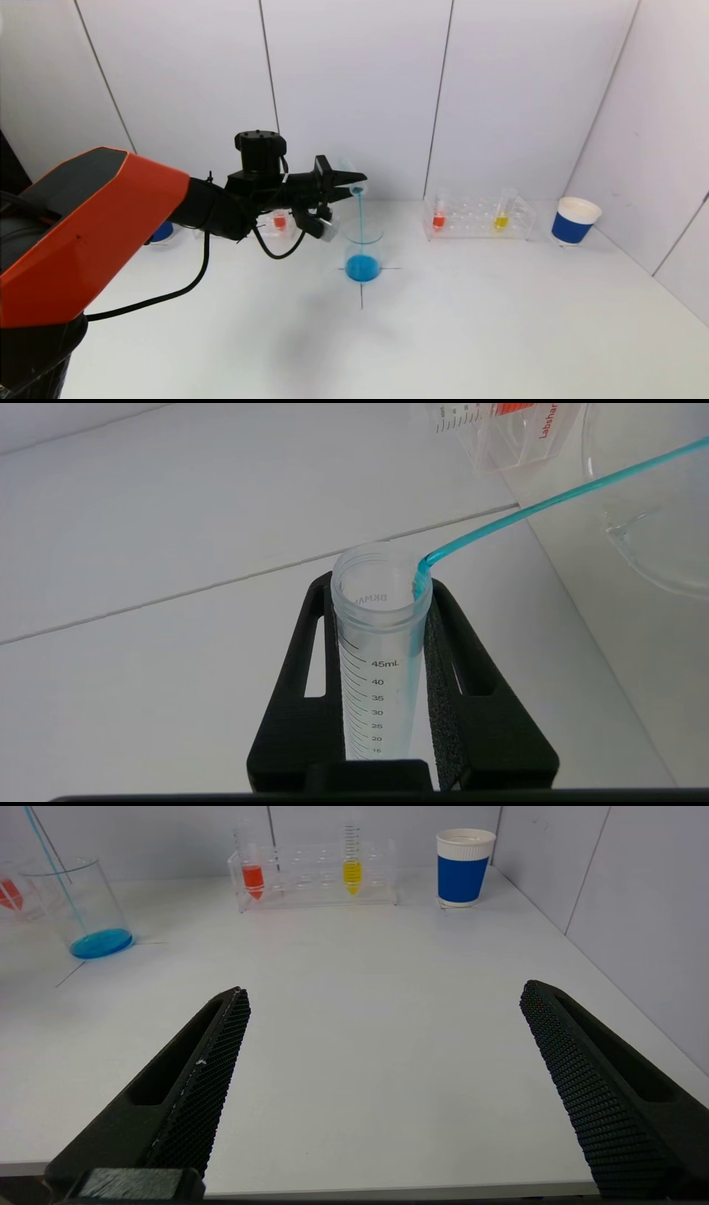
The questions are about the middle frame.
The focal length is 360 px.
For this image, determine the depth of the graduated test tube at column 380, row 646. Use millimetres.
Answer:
112
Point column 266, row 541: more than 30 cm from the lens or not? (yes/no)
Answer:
Yes.
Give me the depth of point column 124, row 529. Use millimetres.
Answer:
506
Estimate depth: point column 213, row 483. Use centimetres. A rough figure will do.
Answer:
52
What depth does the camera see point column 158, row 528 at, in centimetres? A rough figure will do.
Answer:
49
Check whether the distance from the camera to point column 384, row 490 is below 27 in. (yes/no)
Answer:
Yes.
